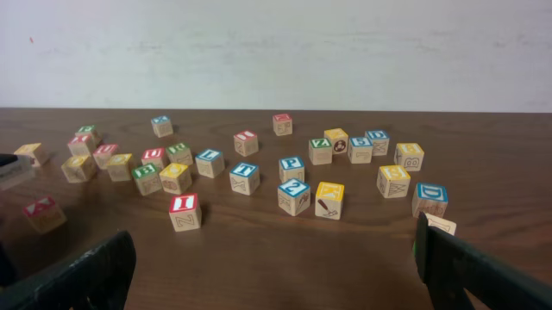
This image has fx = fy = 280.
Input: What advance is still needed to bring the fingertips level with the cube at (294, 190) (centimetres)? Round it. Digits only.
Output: 22
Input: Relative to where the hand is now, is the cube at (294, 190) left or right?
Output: right
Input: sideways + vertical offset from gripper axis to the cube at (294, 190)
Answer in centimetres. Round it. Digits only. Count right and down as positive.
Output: 2, 11
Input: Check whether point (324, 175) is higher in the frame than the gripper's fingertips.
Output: yes
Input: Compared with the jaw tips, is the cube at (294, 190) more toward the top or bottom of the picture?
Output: top
